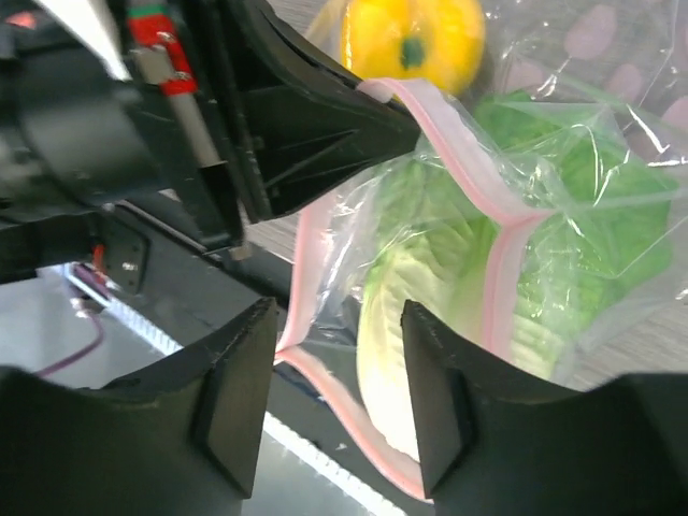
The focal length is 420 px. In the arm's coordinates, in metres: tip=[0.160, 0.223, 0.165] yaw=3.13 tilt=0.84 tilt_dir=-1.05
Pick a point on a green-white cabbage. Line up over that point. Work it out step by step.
Green-white cabbage: pixel (429, 290)
Spot straight below the gripper: (385, 284)
Offset right in the image ~ 0.020 m
Offset up in the image ~ 0.000 m
Image right, in the arm's axes = (cos(yaw), sin(yaw)) = (cos(3.13), sin(3.13)) = (-1.000, 0.012)
Image up, in the arm's axes = (-sin(yaw), cos(yaw)) = (-0.012, -1.000)
Move = offset right * image right + offset up * image up = 0.020 * (-1.000, 0.012) + 0.000 * (-0.012, -1.000) = (-0.020, 0.000) m
Target = tip + move = (0.160, 0.223) + (-0.020, 0.000) = (0.140, 0.223) m
Distance to move = sqrt((-0.020)**2 + 0.000**2) = 0.02000 m
Lined up to begin with (within 0.02 m)? 0.02000 >= 0.02, so no
